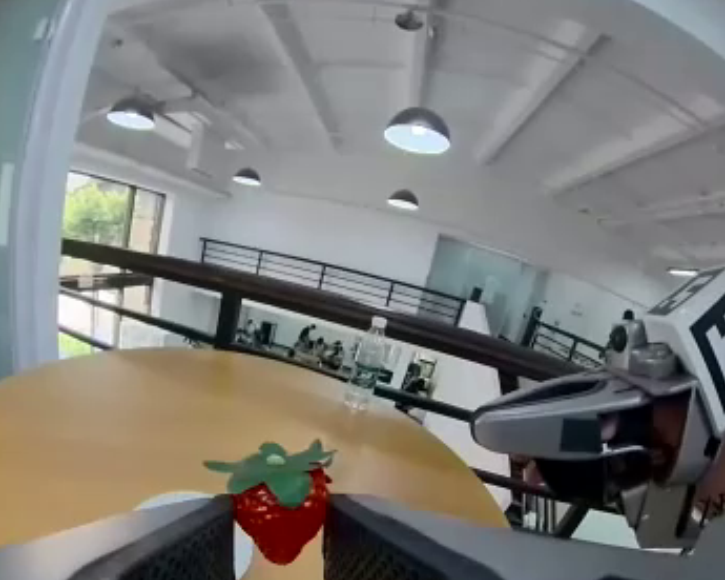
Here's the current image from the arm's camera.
[INFO] estimated depth of the small red strawberry at (x=282, y=503) (feet): 0.3
[INFO] camera-nearest of point (x=112, y=160) and point (x=383, y=448): point (x=383, y=448)
[INFO] point (x=272, y=230) depth (from camera) (feet): 21.6
